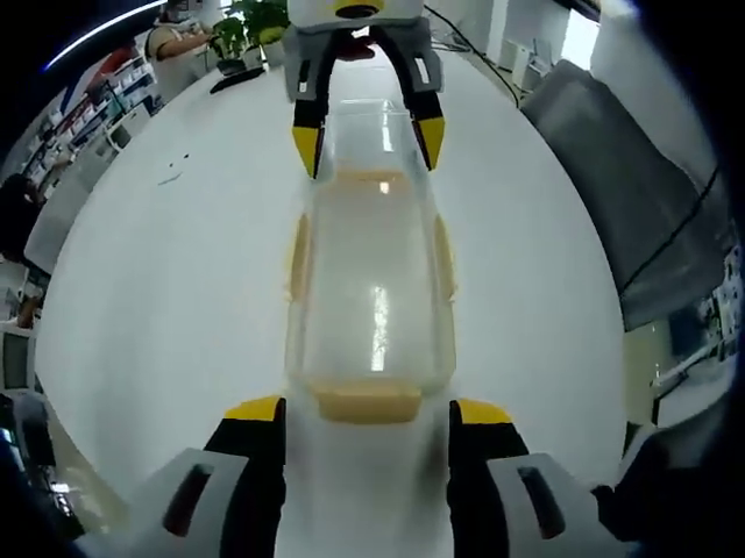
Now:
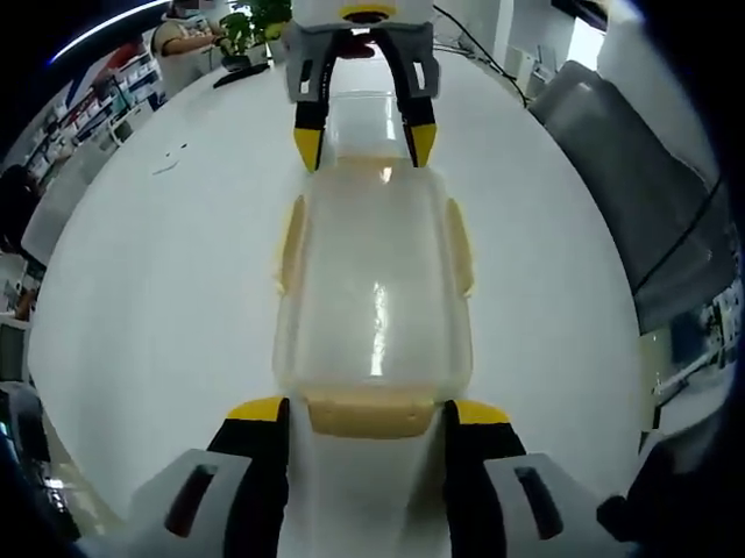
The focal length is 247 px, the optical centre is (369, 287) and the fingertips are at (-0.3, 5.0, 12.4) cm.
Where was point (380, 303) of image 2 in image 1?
[377, 307]
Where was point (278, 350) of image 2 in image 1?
[289, 349]
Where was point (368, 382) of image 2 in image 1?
[367, 376]
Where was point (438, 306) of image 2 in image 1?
[428, 309]
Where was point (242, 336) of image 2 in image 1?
[253, 338]
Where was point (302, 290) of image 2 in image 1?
[308, 296]
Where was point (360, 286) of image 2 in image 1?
[361, 291]
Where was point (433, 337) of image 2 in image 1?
[423, 337]
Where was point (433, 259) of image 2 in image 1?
[421, 269]
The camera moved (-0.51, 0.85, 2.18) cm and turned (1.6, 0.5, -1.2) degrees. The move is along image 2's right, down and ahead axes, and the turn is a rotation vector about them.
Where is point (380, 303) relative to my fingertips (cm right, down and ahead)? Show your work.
In image 1: (377, 307)
Lens distortion: small
Without the rotation = (377, 307) rotated by (-1.6, -0.5, 1.2) degrees = (374, 314)
Parallax in y = 314 - 303 = 11 px
Pixels from centre = 314 - 287 = 27 px
Depth = (focal length * move down - pixels from centre * move ahead) / parallax = (247 * 0.85 - 27 * 2.18) / 11 = (209.95 - 58.86) / 11 = 151.09 / 11 = 13.7 cm
Right of the camera = (x - centre x) * depth / focal length = (380 - 369) * 13.7 / 247 = 0.6 cm
Down from the camera = (y - centre y) * depth / focal length = (303 - 287) * 13.7 / 247 = 0.9 cm
Offset = (right, down, depth) - fingertips = (0.6, 0.9, 13.7) - (-0.3, 5.0, 12.4) = (0.9, -4.1, 1.3) cm
Between the fingers? no
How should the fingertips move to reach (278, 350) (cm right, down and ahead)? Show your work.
In image 1: (289, 349)
Lens distortion: small
Without the rotation = (289, 349) rotated by (-1.6, -0.5, 1.2) degrees = (285, 355)
Parallax in x = 285 - 278 = 7 px, too small to triangulate
Depth ≈ 13.7 cm
Right of the camera ≈ -5.4 cm
Down from the camera ≈ 3.8 cm
Offset = (right, down, depth) - fingertips = (-5.4, 3.8, 13.7) - (-0.3, 5.0, 12.4) = (-5.1, -1.2, 1.3) cm
Between the fingers? no
